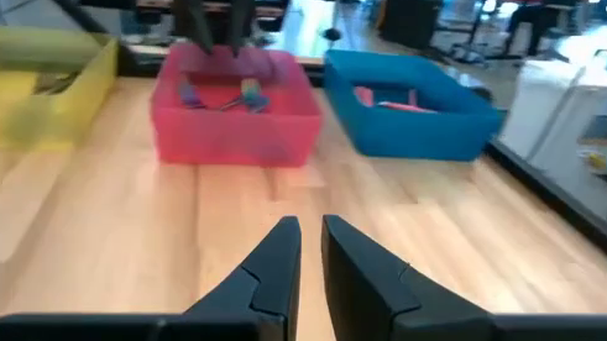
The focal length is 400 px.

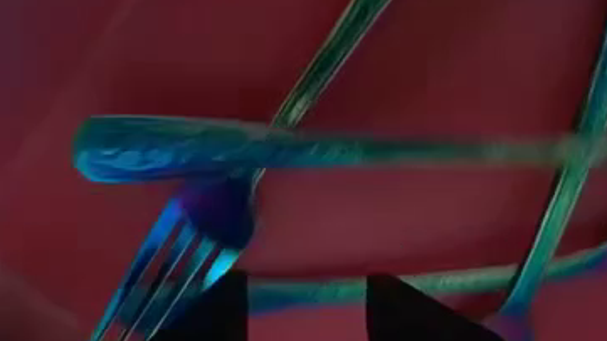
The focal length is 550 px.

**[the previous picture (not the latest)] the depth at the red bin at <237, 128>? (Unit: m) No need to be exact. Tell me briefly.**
I'd estimate 0.41 m.

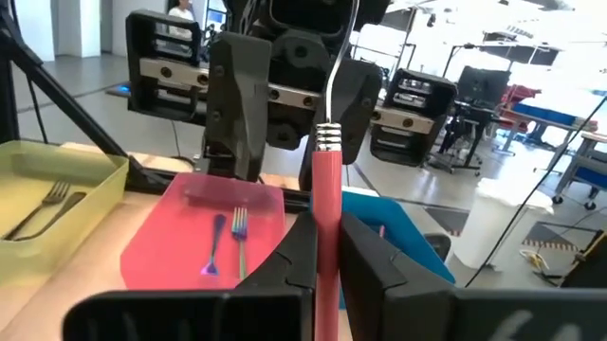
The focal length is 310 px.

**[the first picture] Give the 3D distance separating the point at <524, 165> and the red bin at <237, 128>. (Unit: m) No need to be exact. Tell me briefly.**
It comes to 0.36 m.

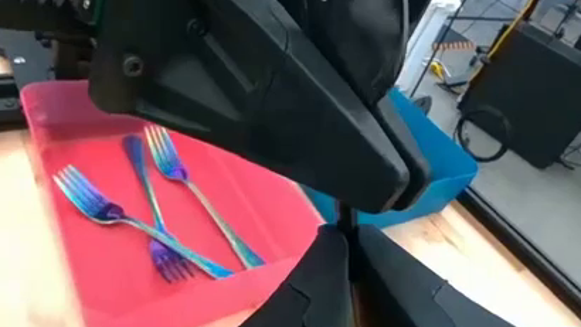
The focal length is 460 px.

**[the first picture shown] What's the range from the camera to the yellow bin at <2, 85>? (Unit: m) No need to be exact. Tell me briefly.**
It's about 0.53 m away.

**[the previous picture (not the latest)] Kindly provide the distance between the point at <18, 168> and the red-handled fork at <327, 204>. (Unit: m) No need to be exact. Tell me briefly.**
approx 0.64 m

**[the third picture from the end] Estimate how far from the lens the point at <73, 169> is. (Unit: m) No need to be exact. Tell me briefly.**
The point at <73, 169> sits about 0.14 m away.

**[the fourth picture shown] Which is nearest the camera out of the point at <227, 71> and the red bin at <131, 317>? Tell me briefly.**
The point at <227, 71> is nearer the lens.

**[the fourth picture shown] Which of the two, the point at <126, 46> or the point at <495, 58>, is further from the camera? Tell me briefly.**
the point at <495, 58>

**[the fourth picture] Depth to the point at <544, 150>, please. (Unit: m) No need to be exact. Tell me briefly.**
Close to 2.31 m.

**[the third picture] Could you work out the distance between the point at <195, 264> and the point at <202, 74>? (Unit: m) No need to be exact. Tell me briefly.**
About 0.33 m apart.

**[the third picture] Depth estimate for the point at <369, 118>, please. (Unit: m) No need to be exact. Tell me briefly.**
About 0.17 m.

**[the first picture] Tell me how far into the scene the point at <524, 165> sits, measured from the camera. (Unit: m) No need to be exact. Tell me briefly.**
It's roughly 0.51 m from the lens.

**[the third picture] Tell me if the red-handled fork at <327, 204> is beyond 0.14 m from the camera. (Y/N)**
N.

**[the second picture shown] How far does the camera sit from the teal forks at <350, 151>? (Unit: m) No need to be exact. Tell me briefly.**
0.14 m or so.

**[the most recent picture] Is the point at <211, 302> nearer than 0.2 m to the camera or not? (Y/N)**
N.

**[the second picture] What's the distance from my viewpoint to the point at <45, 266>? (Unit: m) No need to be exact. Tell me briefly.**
I'd say 0.16 m.

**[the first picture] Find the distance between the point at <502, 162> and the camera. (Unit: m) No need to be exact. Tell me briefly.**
I'd estimate 0.54 m.

